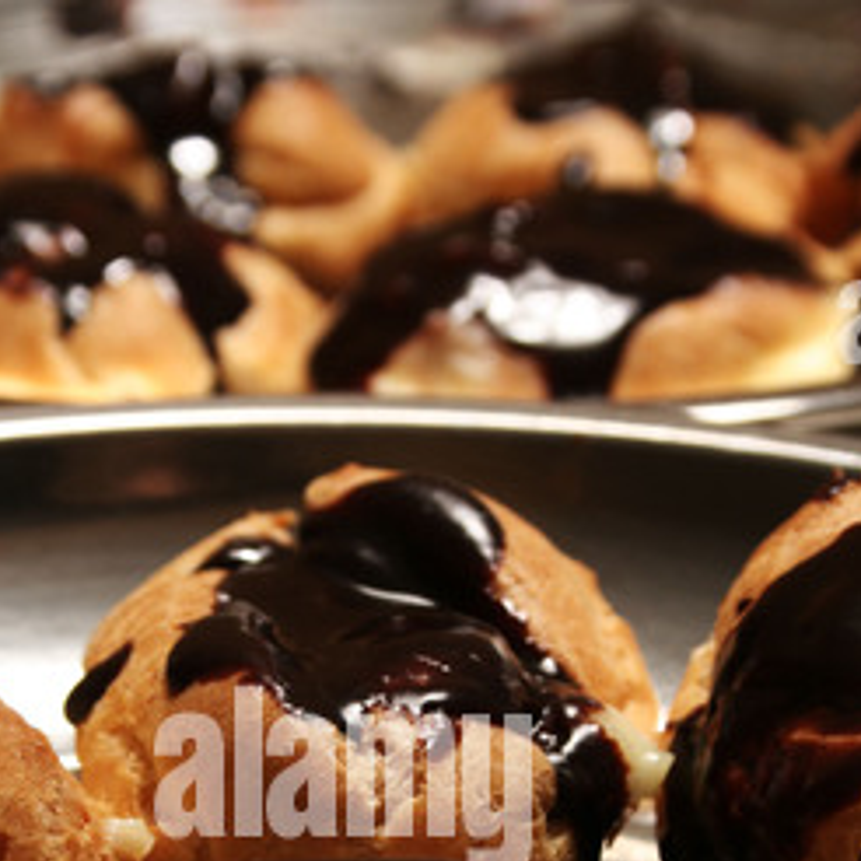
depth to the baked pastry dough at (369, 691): 11.7 inches
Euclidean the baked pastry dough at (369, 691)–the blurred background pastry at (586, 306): 8.2 inches
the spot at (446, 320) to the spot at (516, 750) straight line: 8.1 inches
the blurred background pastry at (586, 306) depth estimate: 19.3 inches
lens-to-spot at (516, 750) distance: 11.7 inches
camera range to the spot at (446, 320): 19.3 inches
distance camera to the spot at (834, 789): 11.5 inches
